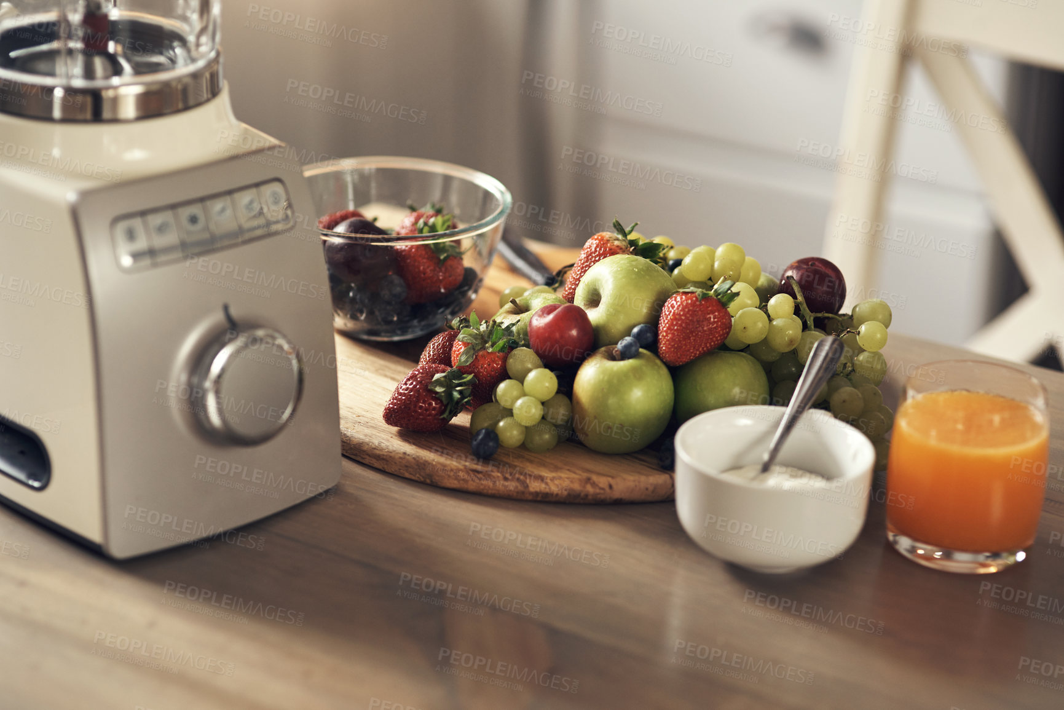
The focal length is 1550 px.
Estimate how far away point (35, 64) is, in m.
0.832
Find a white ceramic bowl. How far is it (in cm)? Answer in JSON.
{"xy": [763, 508], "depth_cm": 84.3}
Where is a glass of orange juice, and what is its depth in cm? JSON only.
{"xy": [967, 466], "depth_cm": 86.4}
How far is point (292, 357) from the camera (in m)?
0.873
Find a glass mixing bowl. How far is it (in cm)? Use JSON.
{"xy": [388, 259], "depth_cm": 110.5}
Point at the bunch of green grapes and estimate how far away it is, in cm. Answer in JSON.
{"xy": [797, 337], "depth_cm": 98.8}
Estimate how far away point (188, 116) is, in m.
0.843
